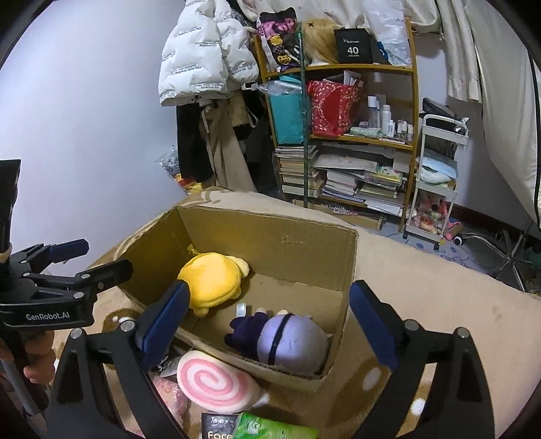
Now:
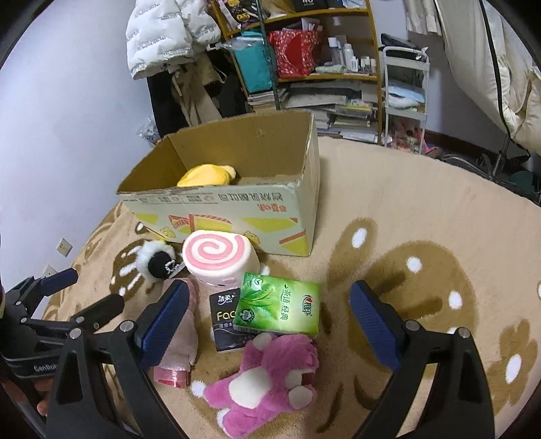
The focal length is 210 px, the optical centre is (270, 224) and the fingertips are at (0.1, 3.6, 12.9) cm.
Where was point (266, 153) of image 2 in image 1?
[289, 259]
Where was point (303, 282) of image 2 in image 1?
[302, 427]
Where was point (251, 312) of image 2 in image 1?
out of view
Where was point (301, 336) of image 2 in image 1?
out of view
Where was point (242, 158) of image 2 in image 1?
[260, 256]
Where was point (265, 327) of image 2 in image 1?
out of view
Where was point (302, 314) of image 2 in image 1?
out of view
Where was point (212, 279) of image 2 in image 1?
[205, 407]
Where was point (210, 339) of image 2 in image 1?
out of view
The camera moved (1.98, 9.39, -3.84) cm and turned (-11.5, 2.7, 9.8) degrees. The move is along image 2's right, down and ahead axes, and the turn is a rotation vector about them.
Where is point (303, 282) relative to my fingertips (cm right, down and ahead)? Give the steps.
Match in image 1: (302, 427)
Lens distortion: too large to triangulate
Estimated depth ≈ 18.8 cm
Right of the camera ≈ 3.1 cm
Down from the camera ≈ 5.5 cm
Offset = (right, down, depth) - fingertips = (3.1, 5.5, 18.8) - (0.1, 3.6, 12.9) = (3.0, 1.9, 5.9) cm
Between the fingers? no
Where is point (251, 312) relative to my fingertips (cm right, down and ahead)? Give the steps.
Match in image 1: out of view, so can't triangulate
Estimated depth ≈ 16.6 cm
Right of the camera ≈ -1.6 cm
Down from the camera ≈ 7.5 cm
Offset = (right, down, depth) - fingertips = (-1.6, 7.5, 16.6) - (0.1, 3.6, 12.9) = (-1.7, 3.9, 3.7) cm
Between the fingers? no
